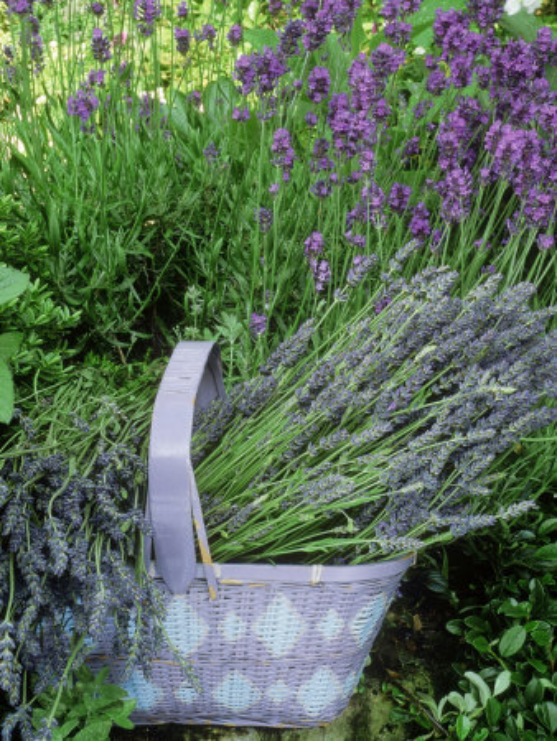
[request] Tell me the width of the purple flower cluster seen at (282, 152) in the real world. Answer in meters. Answer in JSON.
[reply] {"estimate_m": 0.02}
[request] wondering how long the purple lavender flower seen at (455, 195) is
Answer in meters. Answer in JSON.
[reply] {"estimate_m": 0.06}
[request] Edge to edge, how wide is the mauve woven basket seen at (241, 606) (meters)? Answer in JSON.
[reply] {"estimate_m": 0.38}
[request] Longest side of the purple flower cluster seen at (282, 152) — how long (meters)? Answer in JSON.
[reply] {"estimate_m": 0.06}
[request] Between the purple lavender flower seen at (455, 195) and the purple flower cluster seen at (282, 152), how far is it (meters)? Answer in JSON.
[reply] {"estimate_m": 0.20}
